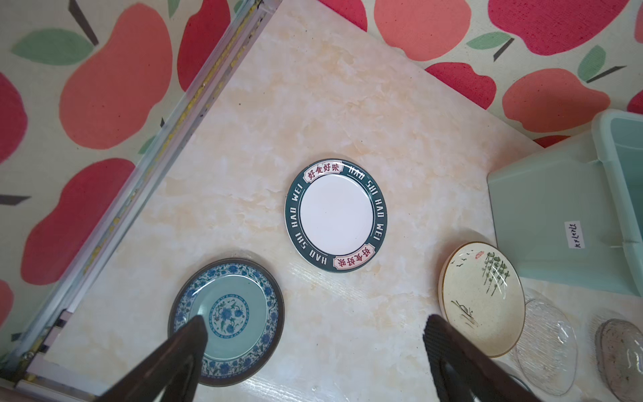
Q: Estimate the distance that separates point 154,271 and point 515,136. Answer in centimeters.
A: ~78.0 cm
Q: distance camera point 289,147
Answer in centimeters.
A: ~40.5 cm
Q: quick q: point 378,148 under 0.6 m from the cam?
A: Yes
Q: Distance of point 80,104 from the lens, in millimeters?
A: ~251 mm
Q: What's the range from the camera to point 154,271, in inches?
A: ~12.5 in
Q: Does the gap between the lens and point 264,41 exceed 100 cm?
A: No
